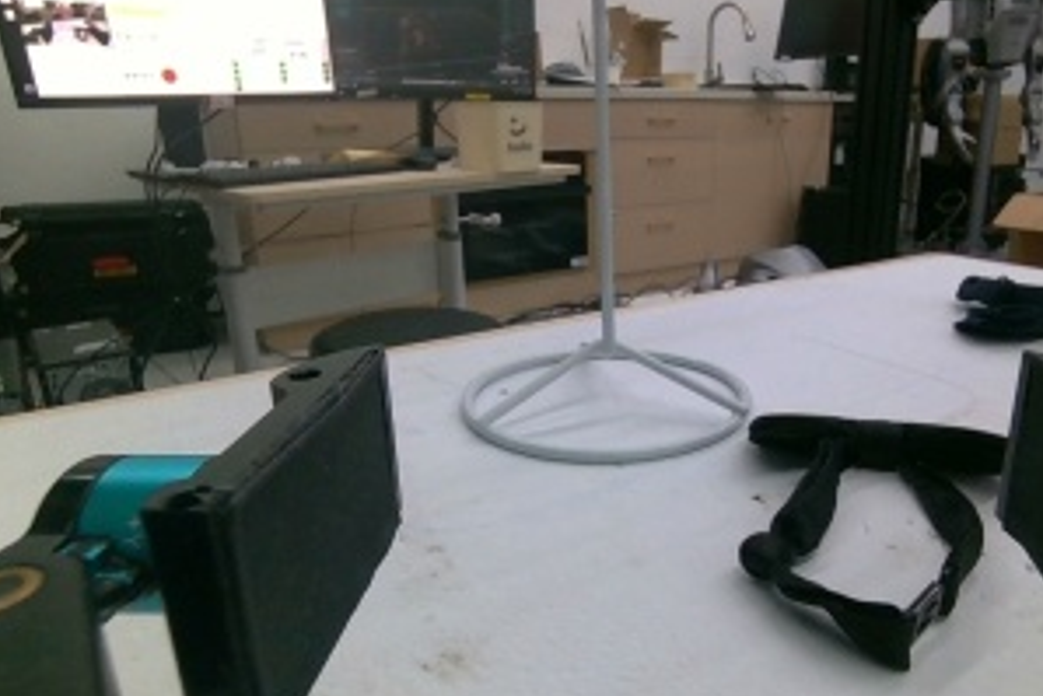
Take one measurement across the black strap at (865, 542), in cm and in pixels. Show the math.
Physical size ≈ 6.6 cm
Opposite edges: (762, 534), (978, 552)
Apparent size = √((978 - 762)² + (552 - 534)²) = 217 px
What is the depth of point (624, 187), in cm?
304.0
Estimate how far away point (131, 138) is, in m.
2.597
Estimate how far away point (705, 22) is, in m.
3.373
